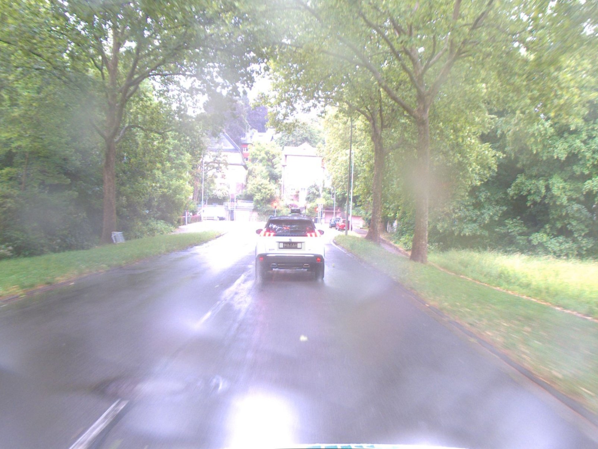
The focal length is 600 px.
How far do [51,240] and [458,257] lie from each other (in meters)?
26.3

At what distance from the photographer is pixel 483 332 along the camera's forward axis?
7.97 m

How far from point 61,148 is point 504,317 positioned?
31351mm

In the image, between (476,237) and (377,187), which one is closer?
(377,187)

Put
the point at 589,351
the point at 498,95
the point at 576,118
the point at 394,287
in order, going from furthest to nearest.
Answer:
the point at 498,95
the point at 576,118
the point at 394,287
the point at 589,351

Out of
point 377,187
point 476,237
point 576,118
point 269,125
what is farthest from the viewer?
point 476,237

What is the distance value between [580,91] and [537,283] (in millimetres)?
8972

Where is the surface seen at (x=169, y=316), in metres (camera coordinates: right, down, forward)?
(-1.97, 1.34, 9.27)

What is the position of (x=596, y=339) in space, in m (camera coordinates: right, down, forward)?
(3.48, 1.28, 6.93)

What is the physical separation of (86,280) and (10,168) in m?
22.4

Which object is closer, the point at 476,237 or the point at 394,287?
the point at 394,287

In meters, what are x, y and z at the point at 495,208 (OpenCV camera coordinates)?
(14.92, -1.12, 45.35)

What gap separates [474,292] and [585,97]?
11546 millimetres

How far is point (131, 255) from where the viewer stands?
20137 millimetres

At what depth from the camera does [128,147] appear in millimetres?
35870

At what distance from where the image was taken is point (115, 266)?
57.1 ft

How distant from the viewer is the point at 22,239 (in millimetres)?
31926

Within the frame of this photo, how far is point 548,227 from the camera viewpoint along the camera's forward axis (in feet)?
139

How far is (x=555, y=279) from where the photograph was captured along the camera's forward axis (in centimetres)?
2440

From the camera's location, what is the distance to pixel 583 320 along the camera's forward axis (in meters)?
8.57

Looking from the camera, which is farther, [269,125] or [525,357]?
[269,125]

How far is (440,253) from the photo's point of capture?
46.2 metres

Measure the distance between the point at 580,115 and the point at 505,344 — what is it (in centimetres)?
1527
